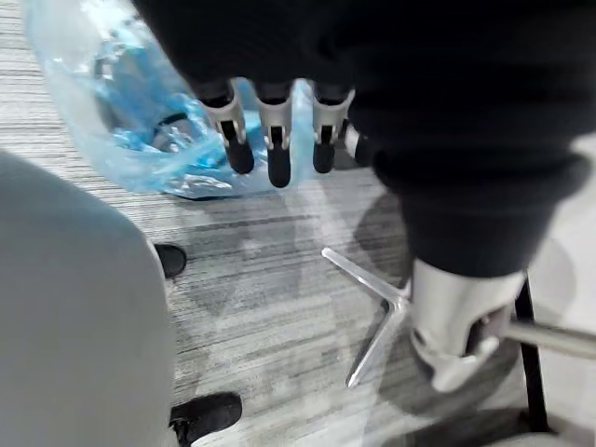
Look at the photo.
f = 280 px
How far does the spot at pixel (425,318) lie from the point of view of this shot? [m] 0.076 meters.
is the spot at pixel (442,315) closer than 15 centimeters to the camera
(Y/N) Y.
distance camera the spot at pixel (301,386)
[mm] 613 millimeters.
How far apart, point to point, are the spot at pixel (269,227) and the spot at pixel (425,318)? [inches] 21.6 inches.
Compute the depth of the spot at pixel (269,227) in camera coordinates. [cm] 61.1 centimeters.
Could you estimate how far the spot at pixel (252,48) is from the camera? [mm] 61 millimeters.
